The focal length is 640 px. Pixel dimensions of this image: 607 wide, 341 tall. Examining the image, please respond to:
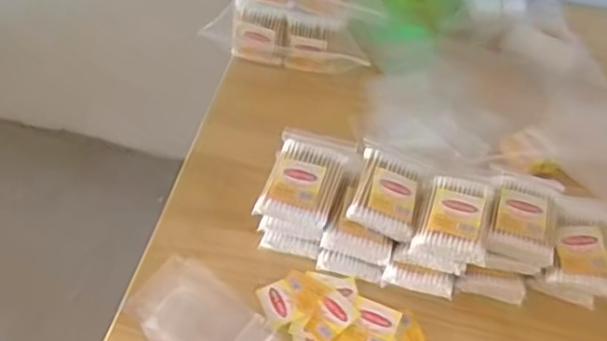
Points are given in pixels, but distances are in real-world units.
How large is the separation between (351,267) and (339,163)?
8.9 centimetres

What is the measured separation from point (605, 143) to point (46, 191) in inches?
38.90

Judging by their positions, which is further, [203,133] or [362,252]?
[203,133]

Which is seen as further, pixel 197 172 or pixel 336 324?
pixel 197 172

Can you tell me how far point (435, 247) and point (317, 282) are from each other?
11.1cm

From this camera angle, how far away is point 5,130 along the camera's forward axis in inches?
47.49

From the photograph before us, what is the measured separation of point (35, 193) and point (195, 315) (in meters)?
0.813

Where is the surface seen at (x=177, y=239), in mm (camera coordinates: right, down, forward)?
(-115, 63, 584)

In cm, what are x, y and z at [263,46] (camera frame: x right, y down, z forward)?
(-4.2, -13.3, 68.6)

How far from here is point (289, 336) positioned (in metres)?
0.521

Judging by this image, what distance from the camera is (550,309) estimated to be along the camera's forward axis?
0.540 meters

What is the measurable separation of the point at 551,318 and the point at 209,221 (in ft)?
1.036

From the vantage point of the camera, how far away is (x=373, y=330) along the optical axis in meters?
0.525

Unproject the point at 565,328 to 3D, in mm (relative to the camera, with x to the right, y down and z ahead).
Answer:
(217, 131, 531)

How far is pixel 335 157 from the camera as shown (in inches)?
21.63

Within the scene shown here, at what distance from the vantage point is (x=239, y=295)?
0.543 m

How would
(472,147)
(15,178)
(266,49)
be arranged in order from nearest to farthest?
(472,147), (266,49), (15,178)

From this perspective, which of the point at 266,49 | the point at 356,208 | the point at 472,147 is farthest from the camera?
the point at 266,49

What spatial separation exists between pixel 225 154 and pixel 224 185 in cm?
3.4

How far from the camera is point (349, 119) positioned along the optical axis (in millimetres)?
668

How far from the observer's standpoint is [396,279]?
0.527 m

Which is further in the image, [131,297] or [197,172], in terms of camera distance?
[197,172]

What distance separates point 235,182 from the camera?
0.636m
